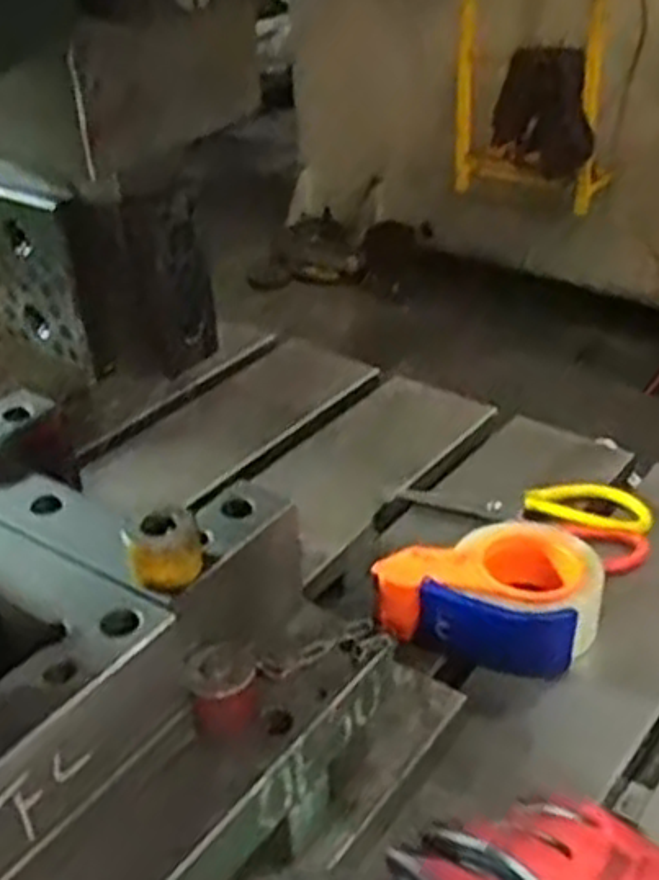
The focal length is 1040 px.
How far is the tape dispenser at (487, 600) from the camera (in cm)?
80.8
